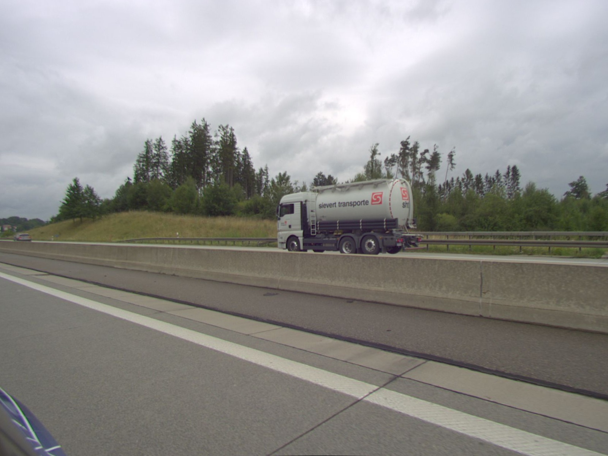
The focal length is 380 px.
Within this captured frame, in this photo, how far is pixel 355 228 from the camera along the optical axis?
1905cm

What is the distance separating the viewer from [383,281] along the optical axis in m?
7.26

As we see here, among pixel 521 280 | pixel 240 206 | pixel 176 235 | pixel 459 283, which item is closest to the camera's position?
pixel 521 280

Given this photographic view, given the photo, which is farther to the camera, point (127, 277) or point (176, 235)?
point (176, 235)

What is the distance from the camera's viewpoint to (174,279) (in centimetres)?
1192

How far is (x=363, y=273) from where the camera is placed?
7.64m

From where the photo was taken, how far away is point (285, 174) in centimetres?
5968

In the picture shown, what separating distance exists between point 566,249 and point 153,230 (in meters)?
56.6

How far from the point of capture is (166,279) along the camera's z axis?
39.3ft

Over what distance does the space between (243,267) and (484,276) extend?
625 cm

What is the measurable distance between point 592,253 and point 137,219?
77524 millimetres

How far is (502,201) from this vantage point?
38.6m

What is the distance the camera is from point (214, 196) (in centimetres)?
6749

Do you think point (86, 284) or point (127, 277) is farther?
point (127, 277)

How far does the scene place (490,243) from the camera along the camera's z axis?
2034 cm

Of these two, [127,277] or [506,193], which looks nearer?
[127,277]

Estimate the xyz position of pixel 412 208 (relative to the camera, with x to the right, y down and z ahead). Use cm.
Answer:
(490, -87, 1677)

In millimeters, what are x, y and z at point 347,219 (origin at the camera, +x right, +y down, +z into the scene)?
(2252, -436, 19423)

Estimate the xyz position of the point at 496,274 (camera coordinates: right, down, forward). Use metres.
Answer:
(3.09, 0.73, 5.92)

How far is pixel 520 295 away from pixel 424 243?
36.2 ft

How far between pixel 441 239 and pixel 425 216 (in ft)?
4.02

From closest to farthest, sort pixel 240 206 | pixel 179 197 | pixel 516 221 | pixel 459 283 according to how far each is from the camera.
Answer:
pixel 459 283 → pixel 516 221 → pixel 240 206 → pixel 179 197

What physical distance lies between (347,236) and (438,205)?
5233 mm
